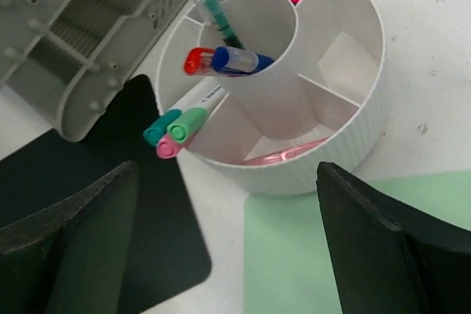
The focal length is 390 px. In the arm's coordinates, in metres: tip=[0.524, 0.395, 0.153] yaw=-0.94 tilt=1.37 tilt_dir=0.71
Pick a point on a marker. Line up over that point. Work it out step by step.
Marker: pixel (191, 121)
Where the gripper would land: (308, 244)
Offset right in the picture ≈ -0.039 m
Offset up in the picture ≈ 0.051 m
Picture right, in the arm's axes = (cos(yaw), sin(yaw)) = (cos(-0.94), sin(-0.94)) = (0.590, -0.808)
Picture up, in the arm's axes = (-sin(yaw), cos(yaw)) = (0.808, 0.590)
Move = offset right · picture right + offset up · picture up = -0.039 · (0.590, -0.808) + 0.051 · (0.808, 0.590) = (0.018, 0.062) m
Target = tip + move = (0.524, 0.395) + (0.018, 0.062) = (0.542, 0.457) m
Length of the move = √(0.018² + 0.062²) = 0.065 m
Lined up already (within 0.02 m)? 0.065 ≥ 0.02, so no
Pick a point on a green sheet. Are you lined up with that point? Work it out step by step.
Green sheet: pixel (291, 301)
Where the gripper would land: (308, 244)
Offset right in the picture ≈ -0.016 m
Offset up in the picture ≈ -0.037 m
Picture right, in the arm's axes = (cos(yaw), sin(yaw)) = (cos(-0.94), sin(-0.94)) = (0.590, -0.808)
Picture up, in the arm's axes = (-sin(yaw), cos(yaw)) = (0.808, 0.590)
Move = offset right · picture right + offset up · picture up = -0.016 · (0.590, -0.808) + (-0.037) · (0.808, 0.590) = (-0.039, -0.009) m
Target = tip + move = (0.524, 0.395) + (-0.039, -0.009) = (0.485, 0.386) m
Length of the move = √((-0.039)² + (-0.009)²) = 0.040 m
Lined up (within 0.02 m)? 0.040 ≥ 0.02, so no
